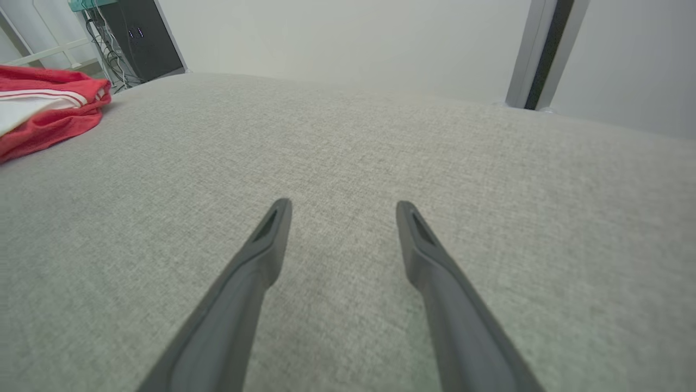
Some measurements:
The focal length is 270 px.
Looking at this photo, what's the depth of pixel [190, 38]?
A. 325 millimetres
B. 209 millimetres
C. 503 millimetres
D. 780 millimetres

D

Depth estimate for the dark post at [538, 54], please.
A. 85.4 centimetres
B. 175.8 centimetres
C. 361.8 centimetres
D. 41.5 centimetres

D

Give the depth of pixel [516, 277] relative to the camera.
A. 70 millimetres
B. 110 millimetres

B

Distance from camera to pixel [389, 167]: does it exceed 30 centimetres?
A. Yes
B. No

B

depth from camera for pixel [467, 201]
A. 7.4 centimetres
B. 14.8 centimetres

B

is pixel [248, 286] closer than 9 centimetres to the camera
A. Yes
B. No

A

